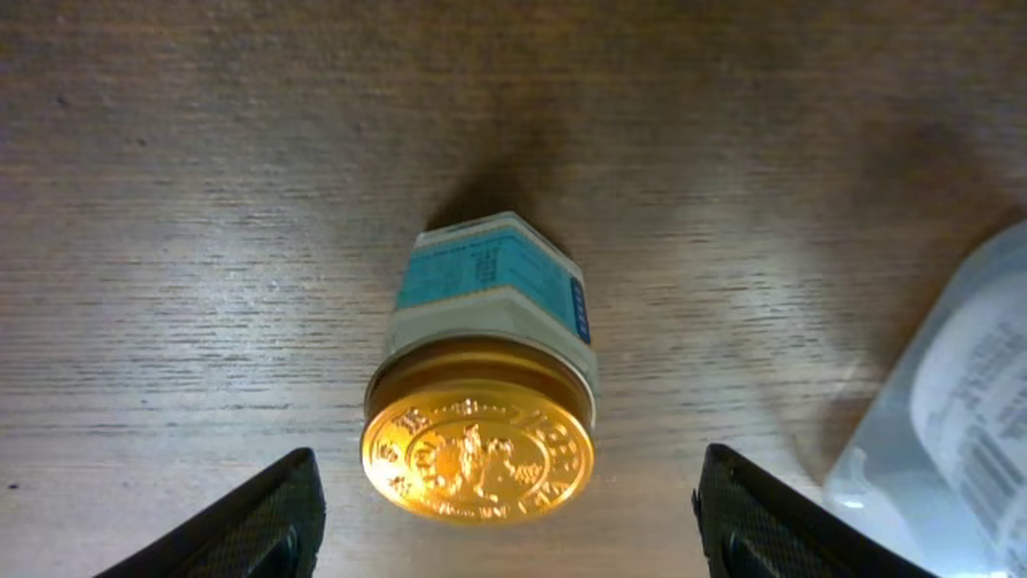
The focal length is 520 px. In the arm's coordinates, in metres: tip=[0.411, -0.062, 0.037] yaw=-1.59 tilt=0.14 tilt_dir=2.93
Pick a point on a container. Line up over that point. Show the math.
Container: pixel (478, 400)
Going straight down, the gripper lands at: (509, 474)
Error right in the picture ≈ -0.004 m
Error up in the picture ≈ 0.023 m
Picture right, in the arm's axes = (cos(yaw), sin(yaw)) = (cos(-1.59), sin(-1.59)) = (-0.019, -1.000)
Picture up, in the arm's axes = (-sin(yaw), cos(yaw)) = (1.000, -0.019)
Move = error right × picture right + error up × picture up = -0.004 × (-0.019, -1.000) + 0.023 × (1.000, -0.019) = (0.023, 0.004) m
Target = tip + move = (0.411, -0.062) + (0.023, 0.004) = (0.434, -0.058) m
Distance to move = √(0.023² + 0.004²) = 0.023 m
Lined up before moving (within 0.02 m)? 0.023 ≥ 0.02, so no
